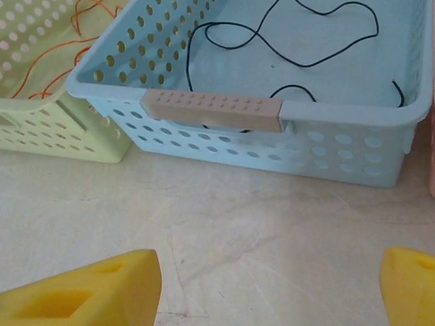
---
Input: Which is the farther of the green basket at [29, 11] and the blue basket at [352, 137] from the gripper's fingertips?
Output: the green basket
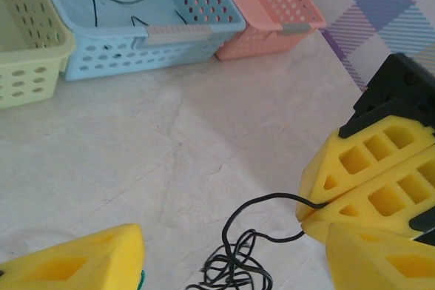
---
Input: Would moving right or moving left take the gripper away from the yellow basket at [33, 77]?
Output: right
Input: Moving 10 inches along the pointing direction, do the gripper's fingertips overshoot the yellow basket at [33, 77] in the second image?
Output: yep
